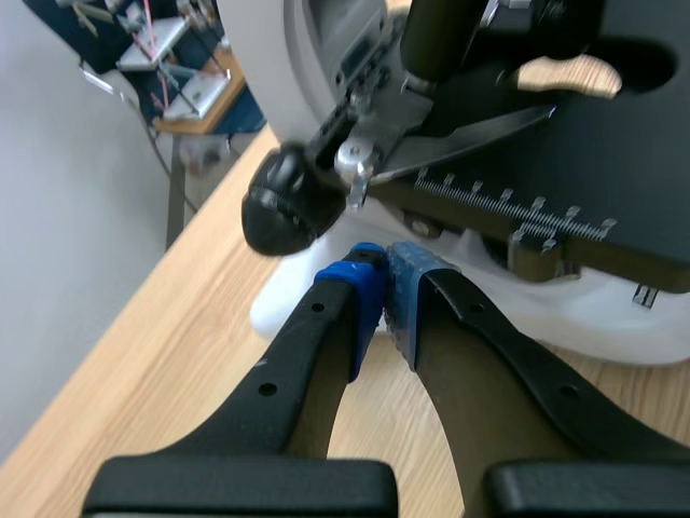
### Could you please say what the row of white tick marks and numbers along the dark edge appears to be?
It appears to be a ruler-like measuring scale.

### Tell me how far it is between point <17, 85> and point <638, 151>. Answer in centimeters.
130.8 cm

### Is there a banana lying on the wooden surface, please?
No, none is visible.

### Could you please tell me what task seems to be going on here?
The gripper seems to be reaching toward a device on a wooden surface, perhaps to operate it.

